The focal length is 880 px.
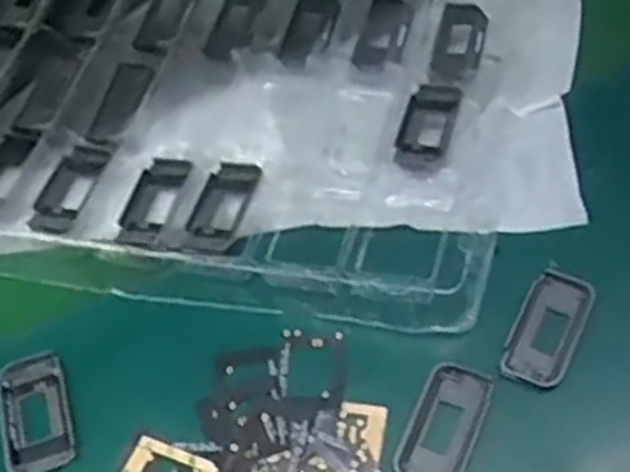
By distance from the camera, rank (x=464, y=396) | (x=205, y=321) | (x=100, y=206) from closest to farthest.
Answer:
1. (x=464, y=396)
2. (x=205, y=321)
3. (x=100, y=206)

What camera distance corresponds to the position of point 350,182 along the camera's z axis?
60.1cm

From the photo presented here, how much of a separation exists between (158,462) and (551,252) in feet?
0.892

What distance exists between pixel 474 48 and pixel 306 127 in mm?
139

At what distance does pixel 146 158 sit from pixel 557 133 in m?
0.288

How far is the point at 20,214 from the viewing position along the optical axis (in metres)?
0.627

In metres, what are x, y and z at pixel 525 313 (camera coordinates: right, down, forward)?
(0.128, 0.047, 0.523)

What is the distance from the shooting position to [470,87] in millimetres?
631

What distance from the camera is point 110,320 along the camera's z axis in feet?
1.888

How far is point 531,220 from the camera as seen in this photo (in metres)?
0.564

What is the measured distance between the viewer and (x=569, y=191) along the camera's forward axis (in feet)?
1.860

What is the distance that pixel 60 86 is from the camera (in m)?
0.694

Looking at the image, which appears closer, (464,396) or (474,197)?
(464,396)

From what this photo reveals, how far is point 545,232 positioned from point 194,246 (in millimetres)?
230

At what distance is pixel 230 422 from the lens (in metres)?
0.520

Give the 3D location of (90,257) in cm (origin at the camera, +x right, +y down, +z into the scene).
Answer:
(-14.4, 1.5, 59.3)

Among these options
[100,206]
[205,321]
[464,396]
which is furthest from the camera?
[100,206]

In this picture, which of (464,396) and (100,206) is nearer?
(464,396)

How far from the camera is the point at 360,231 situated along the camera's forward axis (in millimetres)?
567

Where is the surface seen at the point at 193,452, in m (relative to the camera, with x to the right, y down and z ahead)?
(-0.069, 0.125, 0.511)

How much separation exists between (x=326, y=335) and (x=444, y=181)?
0.431 ft

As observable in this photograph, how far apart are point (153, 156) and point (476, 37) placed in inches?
9.95
